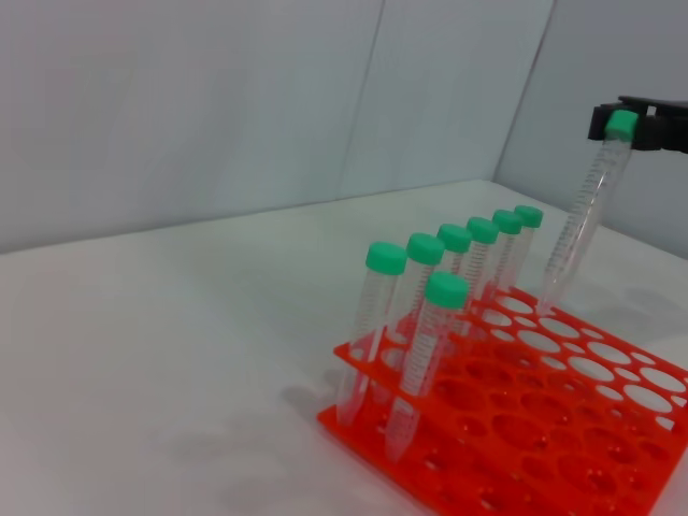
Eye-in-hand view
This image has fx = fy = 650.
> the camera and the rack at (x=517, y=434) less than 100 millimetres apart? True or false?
False.
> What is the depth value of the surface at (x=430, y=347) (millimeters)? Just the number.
336
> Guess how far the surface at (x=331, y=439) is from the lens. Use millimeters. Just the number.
383
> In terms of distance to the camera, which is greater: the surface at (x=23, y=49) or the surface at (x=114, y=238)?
surface at (x=114, y=238)
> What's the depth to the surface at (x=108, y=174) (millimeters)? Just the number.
534
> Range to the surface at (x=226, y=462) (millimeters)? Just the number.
346
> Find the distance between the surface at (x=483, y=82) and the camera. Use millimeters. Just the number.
916
